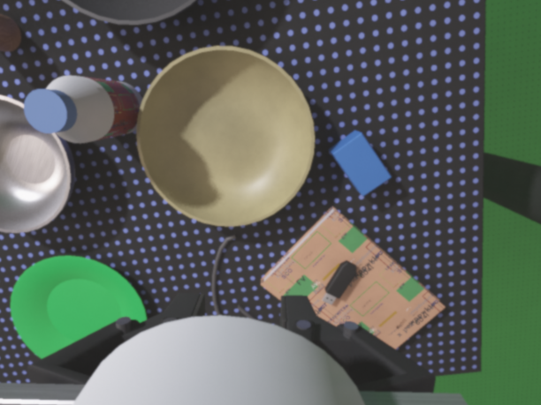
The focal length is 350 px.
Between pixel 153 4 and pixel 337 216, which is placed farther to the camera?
pixel 337 216

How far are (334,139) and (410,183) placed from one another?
94 mm

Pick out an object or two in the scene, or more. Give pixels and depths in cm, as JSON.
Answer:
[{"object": "bowl", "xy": [225, 136], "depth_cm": 35.7}, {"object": "block", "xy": [360, 162], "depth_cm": 33.5}, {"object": "bottle", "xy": [84, 108], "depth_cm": 25.8}, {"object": "plate", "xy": [69, 302], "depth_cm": 41.5}, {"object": "plug", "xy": [339, 281], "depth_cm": 37.7}, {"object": "book", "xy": [369, 292], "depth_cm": 39.2}]

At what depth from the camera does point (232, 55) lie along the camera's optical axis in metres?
0.31

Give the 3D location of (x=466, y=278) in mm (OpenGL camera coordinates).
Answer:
(224, -87, -401)

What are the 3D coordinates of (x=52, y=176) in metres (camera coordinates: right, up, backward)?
(-0.235, 0.027, -0.372)

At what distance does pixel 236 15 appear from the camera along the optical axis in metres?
0.33

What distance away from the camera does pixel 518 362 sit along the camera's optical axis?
1.36 m

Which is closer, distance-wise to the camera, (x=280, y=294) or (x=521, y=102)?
(x=280, y=294)

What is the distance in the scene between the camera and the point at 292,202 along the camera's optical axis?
0.38 metres

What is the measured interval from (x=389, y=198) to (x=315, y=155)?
94 mm

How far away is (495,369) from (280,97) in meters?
1.56

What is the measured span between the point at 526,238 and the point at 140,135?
1366 mm

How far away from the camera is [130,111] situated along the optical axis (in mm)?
318

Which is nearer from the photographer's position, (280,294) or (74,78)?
(74,78)

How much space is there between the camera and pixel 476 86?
1.127ft

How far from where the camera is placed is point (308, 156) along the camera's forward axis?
1.075 ft

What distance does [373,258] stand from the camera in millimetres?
380
